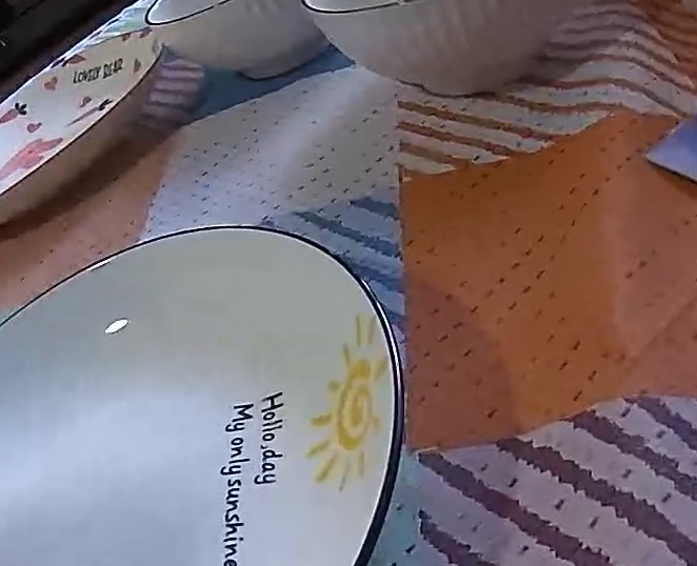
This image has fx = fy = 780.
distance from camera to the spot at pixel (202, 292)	25 centimetres
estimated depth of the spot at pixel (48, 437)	25 centimetres
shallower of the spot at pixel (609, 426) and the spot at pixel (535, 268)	the spot at pixel (609, 426)
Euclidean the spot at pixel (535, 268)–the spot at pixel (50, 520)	17 centimetres
